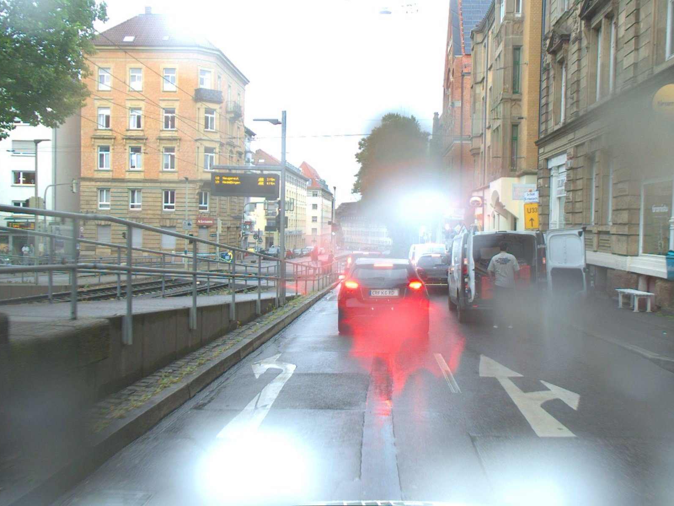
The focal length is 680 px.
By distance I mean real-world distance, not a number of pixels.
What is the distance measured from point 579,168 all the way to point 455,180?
46.8 m

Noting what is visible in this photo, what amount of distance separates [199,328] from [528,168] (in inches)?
955

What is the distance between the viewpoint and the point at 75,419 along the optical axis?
18.5ft

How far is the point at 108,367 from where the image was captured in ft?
20.0

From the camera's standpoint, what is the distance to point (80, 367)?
18.0 ft

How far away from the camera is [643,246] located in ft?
56.0

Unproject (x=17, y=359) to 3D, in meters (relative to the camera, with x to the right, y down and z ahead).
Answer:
(-2.15, 0.68, 4.60)

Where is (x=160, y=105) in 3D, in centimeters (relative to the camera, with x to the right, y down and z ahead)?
(-1678, -1331, 6471)

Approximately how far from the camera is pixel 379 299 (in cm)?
1252

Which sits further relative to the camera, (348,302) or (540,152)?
(540,152)

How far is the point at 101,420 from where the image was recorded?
595cm

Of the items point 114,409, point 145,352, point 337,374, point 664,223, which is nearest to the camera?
point 114,409

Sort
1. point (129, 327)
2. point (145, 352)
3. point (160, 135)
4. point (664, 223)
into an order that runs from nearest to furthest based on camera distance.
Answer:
point (129, 327), point (145, 352), point (664, 223), point (160, 135)

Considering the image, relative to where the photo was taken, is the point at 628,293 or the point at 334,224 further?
the point at 334,224

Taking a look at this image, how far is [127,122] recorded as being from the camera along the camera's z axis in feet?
213

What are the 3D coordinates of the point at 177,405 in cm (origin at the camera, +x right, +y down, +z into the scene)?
(-157, 143, 673)

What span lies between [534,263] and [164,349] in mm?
10097

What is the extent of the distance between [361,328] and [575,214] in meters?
12.5

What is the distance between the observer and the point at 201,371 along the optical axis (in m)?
8.32

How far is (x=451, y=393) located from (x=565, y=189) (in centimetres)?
1834

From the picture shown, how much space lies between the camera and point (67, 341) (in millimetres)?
5381

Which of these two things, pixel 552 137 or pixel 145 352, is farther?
pixel 552 137

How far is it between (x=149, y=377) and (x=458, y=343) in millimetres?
6302
